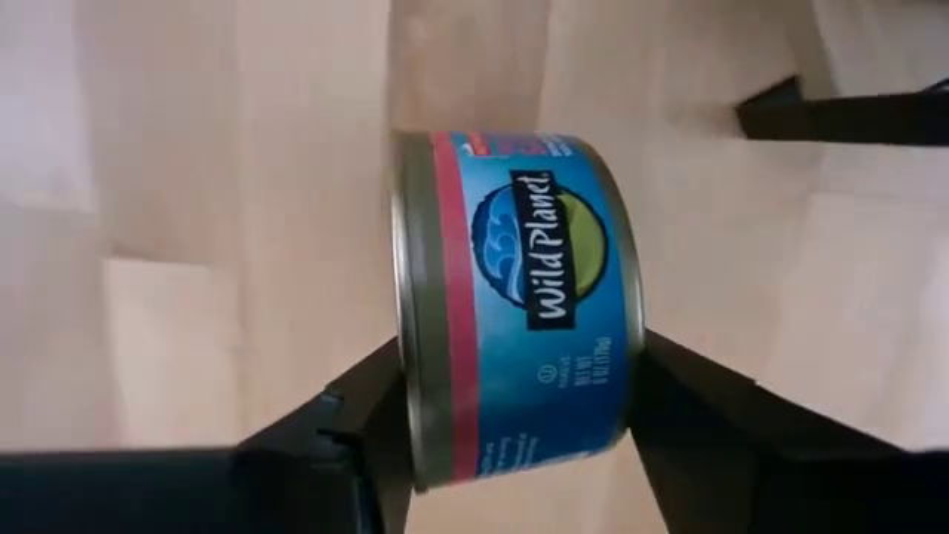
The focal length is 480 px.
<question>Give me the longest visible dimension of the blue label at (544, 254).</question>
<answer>~6.4 centimeters</answer>
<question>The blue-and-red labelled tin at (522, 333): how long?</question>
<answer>~6.4 centimeters</answer>
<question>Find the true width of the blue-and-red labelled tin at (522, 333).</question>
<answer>~4.3 centimeters</answer>
